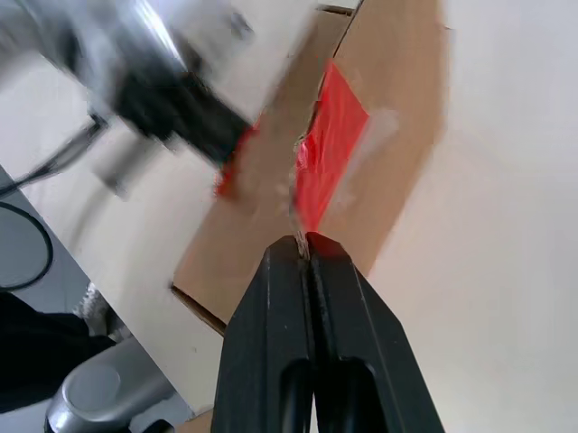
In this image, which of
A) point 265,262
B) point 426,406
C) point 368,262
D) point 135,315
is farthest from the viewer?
point 135,315

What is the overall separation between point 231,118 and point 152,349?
19.6cm

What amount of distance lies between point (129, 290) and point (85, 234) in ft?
0.248

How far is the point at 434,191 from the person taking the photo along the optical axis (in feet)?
0.670

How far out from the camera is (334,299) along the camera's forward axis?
6.5 cm

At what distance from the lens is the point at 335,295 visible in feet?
0.215

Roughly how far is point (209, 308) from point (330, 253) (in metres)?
0.063

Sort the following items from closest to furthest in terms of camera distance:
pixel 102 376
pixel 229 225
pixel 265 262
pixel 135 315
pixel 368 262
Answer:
pixel 265 262 → pixel 229 225 → pixel 368 262 → pixel 135 315 → pixel 102 376

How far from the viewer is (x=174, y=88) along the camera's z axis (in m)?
0.144

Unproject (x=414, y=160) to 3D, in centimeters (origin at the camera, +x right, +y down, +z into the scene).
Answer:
(7.4, -3.2, 20.0)

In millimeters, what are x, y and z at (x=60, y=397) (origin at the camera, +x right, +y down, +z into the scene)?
(-237, 192, 375)

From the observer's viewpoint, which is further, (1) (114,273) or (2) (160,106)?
(1) (114,273)

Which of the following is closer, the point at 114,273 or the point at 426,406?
the point at 426,406

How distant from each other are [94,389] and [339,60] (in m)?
0.424

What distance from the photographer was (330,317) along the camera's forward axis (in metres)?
0.062

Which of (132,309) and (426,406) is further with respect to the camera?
(132,309)

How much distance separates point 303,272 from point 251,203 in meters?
0.060

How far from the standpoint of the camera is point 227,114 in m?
0.149

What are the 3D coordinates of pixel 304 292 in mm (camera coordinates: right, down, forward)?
(4, 14, 67)

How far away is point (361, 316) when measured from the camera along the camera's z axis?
63 mm

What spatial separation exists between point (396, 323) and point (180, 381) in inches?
8.84

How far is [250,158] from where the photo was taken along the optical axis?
13.4cm

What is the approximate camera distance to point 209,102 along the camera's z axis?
0.148m
